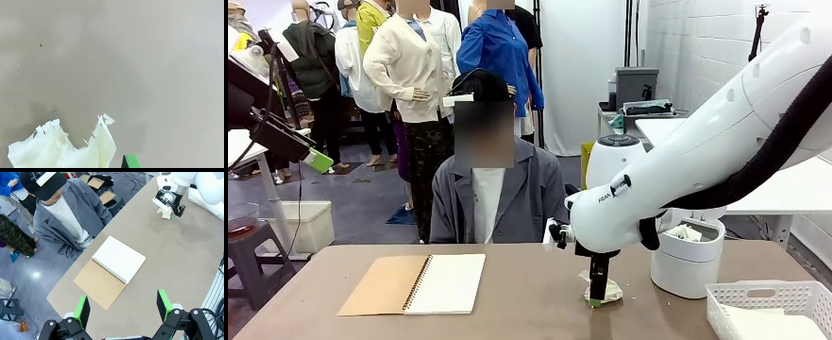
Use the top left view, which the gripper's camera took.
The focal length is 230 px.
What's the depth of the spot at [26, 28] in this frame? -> Around 13.3 cm.
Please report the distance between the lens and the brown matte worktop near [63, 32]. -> Around 14.2 cm.
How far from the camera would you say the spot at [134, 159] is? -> Around 12.9 cm.
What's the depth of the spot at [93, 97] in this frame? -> Around 16.0 cm.
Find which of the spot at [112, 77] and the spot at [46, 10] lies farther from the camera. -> The spot at [112, 77].
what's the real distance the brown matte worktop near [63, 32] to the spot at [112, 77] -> Around 4.6 cm.
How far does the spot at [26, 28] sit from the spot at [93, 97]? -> Around 6.5 cm.
